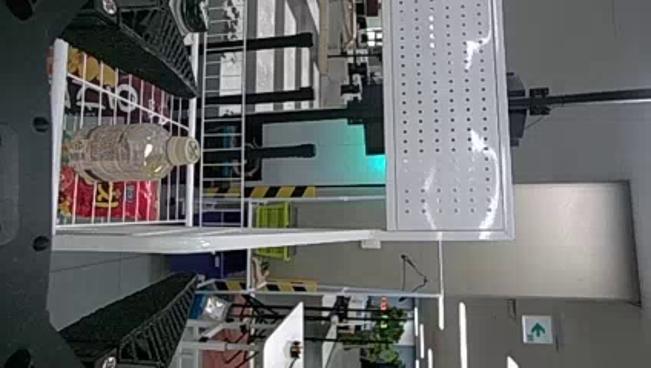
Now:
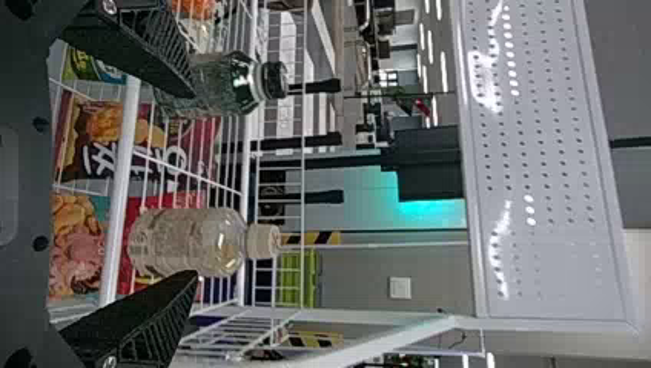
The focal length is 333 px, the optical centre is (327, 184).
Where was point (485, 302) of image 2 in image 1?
[395, 218]
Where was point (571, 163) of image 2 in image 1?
[474, 99]
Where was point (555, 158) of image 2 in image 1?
[461, 95]
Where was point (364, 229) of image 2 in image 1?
[339, 184]
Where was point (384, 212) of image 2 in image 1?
[355, 166]
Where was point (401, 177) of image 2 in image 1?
[367, 130]
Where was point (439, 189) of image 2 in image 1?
hidden
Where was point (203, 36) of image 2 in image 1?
out of view
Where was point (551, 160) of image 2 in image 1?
[458, 96]
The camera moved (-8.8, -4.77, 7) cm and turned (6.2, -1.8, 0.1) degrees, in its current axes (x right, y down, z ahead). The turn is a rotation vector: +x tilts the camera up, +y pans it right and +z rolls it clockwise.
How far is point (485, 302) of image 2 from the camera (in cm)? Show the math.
In image 1: (395, 218)
Lens distortion: small
Without the rotation = (395, 218) rotated by (-6.2, 1.8, -0.1) degrees = (407, 255)
Shift in x = 407 − 485 = -78 px
Pixels from centre = 407 − 327 = 80 px
Depth = (focal length × move right − pixels from centre × move ahead) ÷ shift = (333 × (-8.8) − 80 × 7) ÷ (-78) = (-2930.4 − 560) ÷ (-78) = -3490.4 ÷ (-78) = 44.7 cm
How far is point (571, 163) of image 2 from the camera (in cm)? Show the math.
In image 1: (474, 99)
Lens distortion: small
Without the rotation = (474, 99) rotated by (-6.2, 1.8, -0.1) degrees = (483, 135)
Shift in x = 483 − 571 = -88 px
Pixels from centre = 483 − 327 = 156 px
Depth = (focal length × move right − pixels from centre × move ahead) ÷ shift = (333 × (-8.8) − 156 × 7) ÷ (-88) = (-2930.4 − 1092) ÷ (-88) = -4022.4 ÷ (-88) = 45.7 cm
